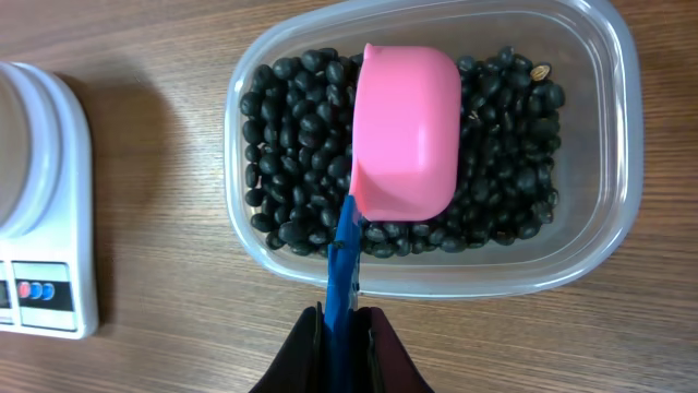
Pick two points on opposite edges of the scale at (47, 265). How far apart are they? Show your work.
Actual span ≈ 20.6 cm
Edges: (49, 73), (49, 335)
Span in pixels = 335 - 73 = 262 px
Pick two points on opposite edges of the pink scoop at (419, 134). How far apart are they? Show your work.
Actual span ≈ 3.9 cm
Edges: (354, 131), (458, 137)
Span in pixels = √((458 - 354)² + (137 - 131)²) = 104 px
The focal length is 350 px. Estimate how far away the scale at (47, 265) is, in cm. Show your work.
Depth = focal length × actual span / span in pixels = 350 × 20.6 / 262 = 27.5 cm
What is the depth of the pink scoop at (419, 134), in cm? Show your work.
Depth = focal length × actual span / span in pixels = 350 × 3.9 / 104 = 13.1 cm
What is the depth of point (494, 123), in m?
0.166
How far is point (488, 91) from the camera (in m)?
0.163
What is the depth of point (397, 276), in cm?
14.5
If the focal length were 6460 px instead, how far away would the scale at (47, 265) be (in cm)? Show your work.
Depth = focal length × actual span / span in pixels = 6460 × 20.6 / 262 = 507.9 cm
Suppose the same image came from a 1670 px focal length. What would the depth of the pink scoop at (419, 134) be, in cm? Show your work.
Depth = focal length × actual span / span in pixels = 1670 × 3.9 / 104 = 62.6 cm
